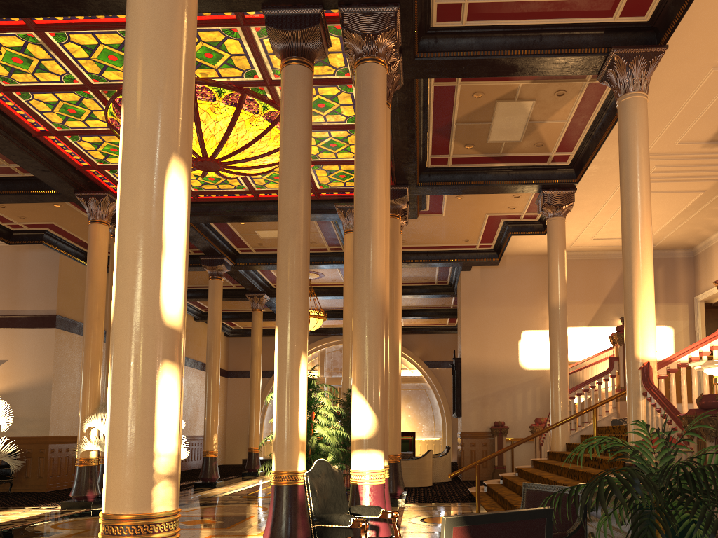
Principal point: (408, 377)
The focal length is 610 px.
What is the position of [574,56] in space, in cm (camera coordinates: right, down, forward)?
(201, -396, 751)

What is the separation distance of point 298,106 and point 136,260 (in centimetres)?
437

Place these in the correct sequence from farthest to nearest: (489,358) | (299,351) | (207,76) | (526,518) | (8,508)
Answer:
(489,358) → (8,508) → (207,76) → (299,351) → (526,518)

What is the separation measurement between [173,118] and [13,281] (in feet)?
49.0

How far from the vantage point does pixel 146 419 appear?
2.90m

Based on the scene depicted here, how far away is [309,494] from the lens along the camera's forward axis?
15.2ft

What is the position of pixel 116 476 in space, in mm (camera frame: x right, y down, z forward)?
(-1363, 464, 2870)

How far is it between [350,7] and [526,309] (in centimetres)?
1160

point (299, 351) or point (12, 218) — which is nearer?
point (299, 351)

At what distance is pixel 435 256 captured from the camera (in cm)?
1644

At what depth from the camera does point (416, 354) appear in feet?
93.4

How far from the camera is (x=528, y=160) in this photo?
36.3 ft

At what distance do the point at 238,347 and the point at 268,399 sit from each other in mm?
22785

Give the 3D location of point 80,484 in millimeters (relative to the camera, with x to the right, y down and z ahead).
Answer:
(-5877, 1937, 11040)

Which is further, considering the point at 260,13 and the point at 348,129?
the point at 348,129

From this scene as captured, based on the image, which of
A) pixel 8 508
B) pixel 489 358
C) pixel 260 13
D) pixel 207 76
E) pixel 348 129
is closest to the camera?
pixel 260 13

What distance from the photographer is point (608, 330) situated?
16883mm

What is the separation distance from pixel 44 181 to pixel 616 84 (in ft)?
32.0

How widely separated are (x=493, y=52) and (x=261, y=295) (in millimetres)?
13587

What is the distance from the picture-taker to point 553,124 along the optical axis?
9.76 m

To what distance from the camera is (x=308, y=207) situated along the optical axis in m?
6.63

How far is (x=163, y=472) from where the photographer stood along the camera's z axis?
2932 mm
